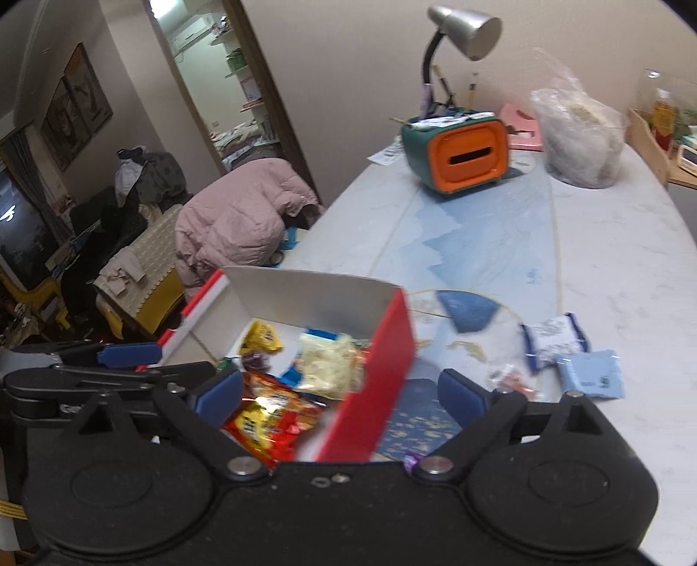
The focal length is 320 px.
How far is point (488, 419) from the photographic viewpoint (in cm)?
7.3

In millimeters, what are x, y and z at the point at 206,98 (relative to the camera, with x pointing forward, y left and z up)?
(3292, 1713, 2506)

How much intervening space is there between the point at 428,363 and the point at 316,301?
158 mm

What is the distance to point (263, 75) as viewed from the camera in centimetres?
220.4

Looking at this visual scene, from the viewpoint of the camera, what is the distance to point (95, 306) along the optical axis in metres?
1.67

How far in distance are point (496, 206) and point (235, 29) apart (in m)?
2.75

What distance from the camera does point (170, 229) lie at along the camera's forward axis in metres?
1.70

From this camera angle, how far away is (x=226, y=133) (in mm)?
3793

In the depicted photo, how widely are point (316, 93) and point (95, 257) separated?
1.61 metres

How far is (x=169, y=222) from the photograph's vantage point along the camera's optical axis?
169.1 centimetres

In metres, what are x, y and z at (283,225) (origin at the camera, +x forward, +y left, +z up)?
(1.054, 0.194, 0.238)

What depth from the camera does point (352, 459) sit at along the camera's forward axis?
0.26 m

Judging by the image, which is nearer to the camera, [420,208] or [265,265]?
[420,208]

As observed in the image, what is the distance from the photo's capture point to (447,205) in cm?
59.0

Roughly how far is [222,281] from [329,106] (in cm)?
94.4

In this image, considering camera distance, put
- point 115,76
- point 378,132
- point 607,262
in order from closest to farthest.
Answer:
point 607,262, point 378,132, point 115,76

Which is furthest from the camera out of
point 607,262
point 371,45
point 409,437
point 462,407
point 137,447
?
point 371,45

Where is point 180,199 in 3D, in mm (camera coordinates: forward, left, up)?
(1806, 1016, 615)

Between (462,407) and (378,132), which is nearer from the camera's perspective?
(462,407)

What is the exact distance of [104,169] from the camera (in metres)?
2.10

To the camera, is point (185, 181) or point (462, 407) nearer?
point (462, 407)

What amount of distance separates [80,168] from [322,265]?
133.13 inches

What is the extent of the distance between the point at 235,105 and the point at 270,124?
0.98 meters
